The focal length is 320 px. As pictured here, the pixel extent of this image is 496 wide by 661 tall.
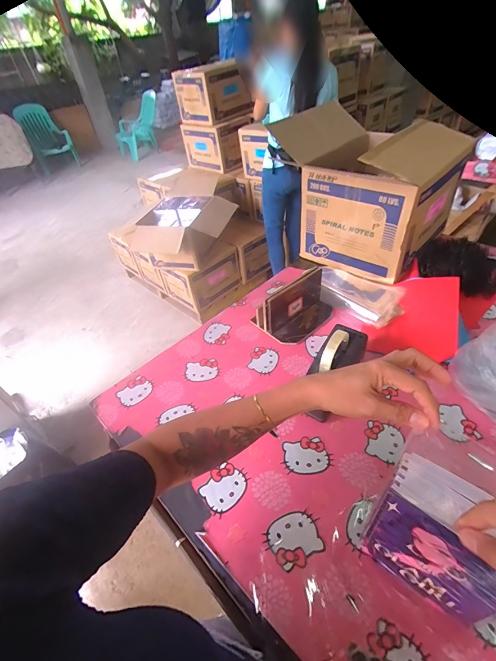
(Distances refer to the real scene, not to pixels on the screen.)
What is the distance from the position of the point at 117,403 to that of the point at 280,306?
464 millimetres

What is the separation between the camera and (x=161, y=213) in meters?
2.073

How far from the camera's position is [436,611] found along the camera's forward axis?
0.434m

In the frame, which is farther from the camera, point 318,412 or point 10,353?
point 10,353

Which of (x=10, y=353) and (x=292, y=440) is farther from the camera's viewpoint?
(x=10, y=353)

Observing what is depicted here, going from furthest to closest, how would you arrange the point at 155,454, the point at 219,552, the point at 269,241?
the point at 269,241
the point at 219,552
the point at 155,454

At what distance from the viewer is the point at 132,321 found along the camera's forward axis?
244.1cm

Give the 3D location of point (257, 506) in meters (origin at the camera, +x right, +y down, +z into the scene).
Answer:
(0.016, 0.304, 0.549)

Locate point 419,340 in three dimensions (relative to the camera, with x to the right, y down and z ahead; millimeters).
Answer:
(415, 24, 766)

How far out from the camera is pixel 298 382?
0.369 m

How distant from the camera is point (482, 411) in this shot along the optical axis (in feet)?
2.069

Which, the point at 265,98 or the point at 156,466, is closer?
the point at 156,466

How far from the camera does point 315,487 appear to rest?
56.2 cm

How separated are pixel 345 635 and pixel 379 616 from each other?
53 mm

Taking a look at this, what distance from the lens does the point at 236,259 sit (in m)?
2.299

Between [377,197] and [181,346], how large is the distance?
65.7cm

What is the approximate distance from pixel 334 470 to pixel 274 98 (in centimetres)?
191.3

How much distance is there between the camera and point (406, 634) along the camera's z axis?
0.420 metres

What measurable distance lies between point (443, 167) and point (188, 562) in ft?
5.317

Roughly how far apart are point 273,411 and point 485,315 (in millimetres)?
800

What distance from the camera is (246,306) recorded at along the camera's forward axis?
37.88 inches

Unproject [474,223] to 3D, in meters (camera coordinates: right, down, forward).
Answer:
(1.566, -0.737, 2.195)

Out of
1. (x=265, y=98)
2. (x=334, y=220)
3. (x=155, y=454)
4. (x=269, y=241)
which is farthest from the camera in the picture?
(x=269, y=241)
